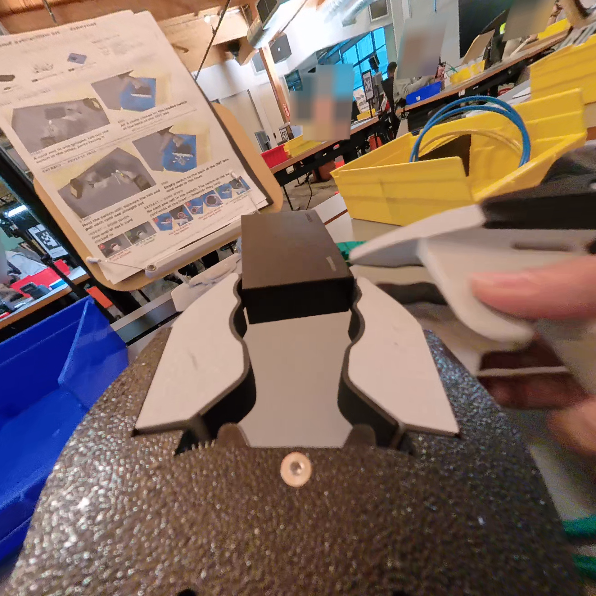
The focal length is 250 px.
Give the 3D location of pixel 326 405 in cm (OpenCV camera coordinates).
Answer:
(2.4, 9.0, 20.8)

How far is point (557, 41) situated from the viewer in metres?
2.664

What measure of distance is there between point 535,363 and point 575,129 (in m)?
0.404

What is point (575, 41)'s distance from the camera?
27.93 inches

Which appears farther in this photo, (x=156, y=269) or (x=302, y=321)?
(x=156, y=269)

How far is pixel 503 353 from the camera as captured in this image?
134mm

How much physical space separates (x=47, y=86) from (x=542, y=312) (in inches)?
26.19

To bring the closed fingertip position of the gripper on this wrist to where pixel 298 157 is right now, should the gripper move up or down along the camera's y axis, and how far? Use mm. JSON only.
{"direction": "up", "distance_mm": 956}

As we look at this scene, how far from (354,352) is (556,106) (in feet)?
1.614

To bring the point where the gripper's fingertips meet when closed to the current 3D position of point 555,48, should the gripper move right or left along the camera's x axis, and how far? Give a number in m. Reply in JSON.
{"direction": "right", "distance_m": 2.972}

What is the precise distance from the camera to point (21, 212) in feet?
3.786

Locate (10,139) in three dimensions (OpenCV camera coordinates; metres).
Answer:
(-0.425, -0.235, 0.370)

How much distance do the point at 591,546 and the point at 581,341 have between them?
3.83 inches

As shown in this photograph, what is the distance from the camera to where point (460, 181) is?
28.8 cm

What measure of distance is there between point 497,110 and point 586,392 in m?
0.429

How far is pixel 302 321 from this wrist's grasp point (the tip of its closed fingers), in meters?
0.175

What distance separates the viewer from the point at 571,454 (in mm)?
132

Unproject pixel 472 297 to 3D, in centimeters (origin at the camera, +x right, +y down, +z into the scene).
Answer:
(6.3, 0.0, 9.1)

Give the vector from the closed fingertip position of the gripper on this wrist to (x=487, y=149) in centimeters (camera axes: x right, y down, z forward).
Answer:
(31.9, -23.9, 27.6)

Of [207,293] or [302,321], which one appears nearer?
[207,293]

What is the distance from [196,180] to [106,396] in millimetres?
448

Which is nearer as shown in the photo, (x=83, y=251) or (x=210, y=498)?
(x=210, y=498)

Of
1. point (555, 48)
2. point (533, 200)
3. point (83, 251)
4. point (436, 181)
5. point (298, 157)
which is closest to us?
point (533, 200)

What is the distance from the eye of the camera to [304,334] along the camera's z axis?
293 millimetres

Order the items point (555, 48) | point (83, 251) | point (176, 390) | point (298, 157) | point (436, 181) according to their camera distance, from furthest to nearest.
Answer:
point (555, 48) > point (298, 157) > point (83, 251) > point (436, 181) > point (176, 390)

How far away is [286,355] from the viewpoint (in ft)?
0.901

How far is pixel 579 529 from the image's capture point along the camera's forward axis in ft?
0.362
